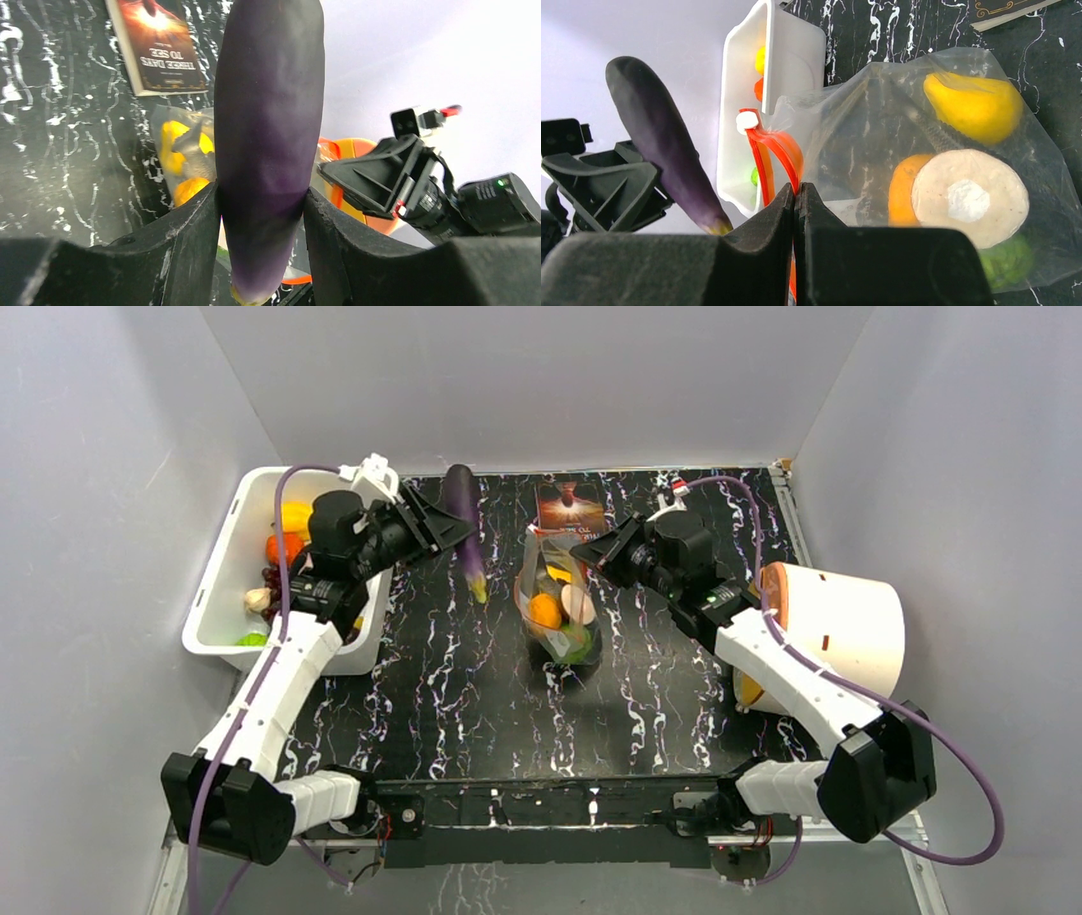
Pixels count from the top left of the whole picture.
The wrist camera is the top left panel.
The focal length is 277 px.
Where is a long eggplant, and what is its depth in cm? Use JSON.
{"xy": [268, 115], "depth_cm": 10.6}
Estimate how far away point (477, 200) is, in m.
0.301
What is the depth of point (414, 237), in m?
0.749
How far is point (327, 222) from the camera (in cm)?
9.2
